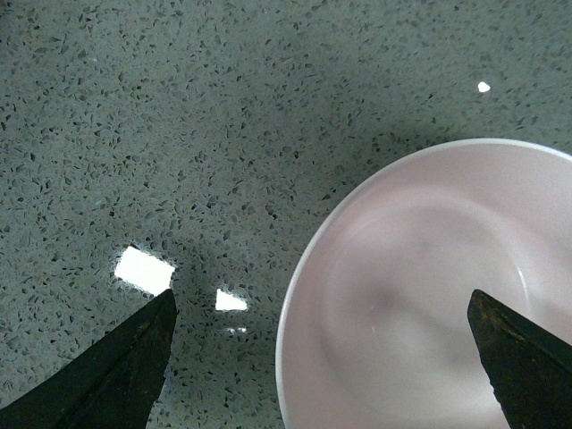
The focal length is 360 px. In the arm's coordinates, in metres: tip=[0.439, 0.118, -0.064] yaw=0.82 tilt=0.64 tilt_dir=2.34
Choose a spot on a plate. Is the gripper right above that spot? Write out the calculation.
Plate: at (461, 216)
Spot straight below the gripper: (304, 289)
Offset right in the picture ≈ 0.059 m
Offset up in the picture ≈ 0.028 m
Picture right, in the arm's axes = (cos(yaw), sin(yaw)) = (cos(0.82), sin(0.82)) = (0.682, 0.731)
Picture up, in the arm's axes = (-sin(yaw), cos(yaw)) = (-0.731, 0.682)
Move = offset right × picture right + offset up × picture up = 0.059 × (0.682, 0.731) + 0.028 × (-0.731, 0.682) = (0.020, 0.062) m
Goal = tip + move = (0.439, 0.118) + (0.020, 0.062) = (0.459, 0.180) m
Length of the move = √(0.020² + 0.062²) = 0.065 m
Lined up (within 0.02 m)? 0.065 ≥ 0.02, so no
